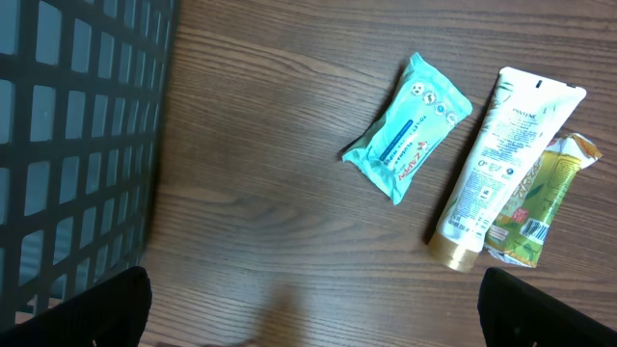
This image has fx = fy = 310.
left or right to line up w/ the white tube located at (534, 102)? Confirmed: right.
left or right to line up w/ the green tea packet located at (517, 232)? Confirmed: right.
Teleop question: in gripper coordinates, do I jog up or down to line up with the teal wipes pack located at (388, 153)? In the end effector's frame, pointing straight at the teal wipes pack located at (388, 153) requires the gripper to move down.
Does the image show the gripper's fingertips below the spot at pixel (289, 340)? No.
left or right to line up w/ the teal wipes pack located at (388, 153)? Confirmed: right.
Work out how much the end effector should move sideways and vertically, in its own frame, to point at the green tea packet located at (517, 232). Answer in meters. It's 0.203 m to the right and 0.112 m down.
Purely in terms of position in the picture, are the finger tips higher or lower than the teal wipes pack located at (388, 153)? In the picture, the finger tips appear lower than the teal wipes pack located at (388, 153).
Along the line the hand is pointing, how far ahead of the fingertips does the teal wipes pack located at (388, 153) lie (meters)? Roughly 0.217 m.
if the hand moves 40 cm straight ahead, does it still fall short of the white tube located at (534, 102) No.
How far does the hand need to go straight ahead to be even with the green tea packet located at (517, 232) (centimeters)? It's 17.7 cm.
